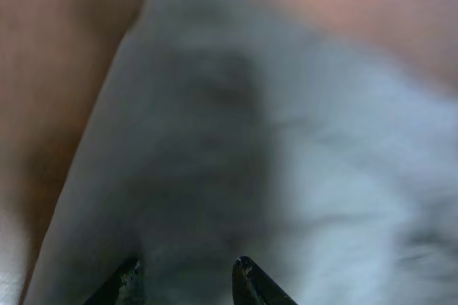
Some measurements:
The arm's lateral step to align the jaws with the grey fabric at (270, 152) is four centimetres to the right.
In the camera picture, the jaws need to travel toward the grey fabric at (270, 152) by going up.
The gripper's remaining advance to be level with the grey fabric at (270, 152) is seven centimetres.
